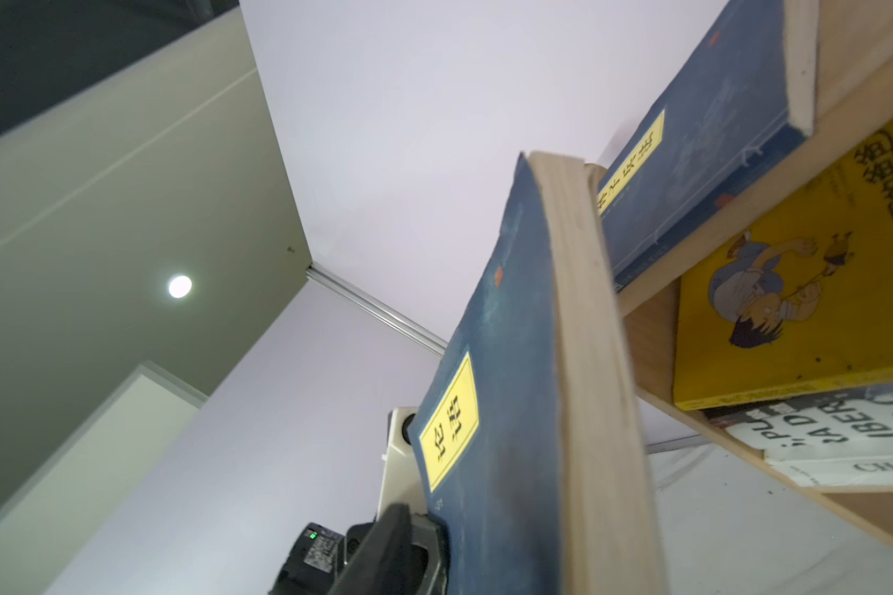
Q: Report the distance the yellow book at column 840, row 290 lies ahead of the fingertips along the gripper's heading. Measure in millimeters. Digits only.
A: 112
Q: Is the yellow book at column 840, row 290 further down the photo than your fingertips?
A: no
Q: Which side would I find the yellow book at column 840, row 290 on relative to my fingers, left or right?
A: right
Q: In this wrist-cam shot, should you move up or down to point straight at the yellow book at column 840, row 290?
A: up
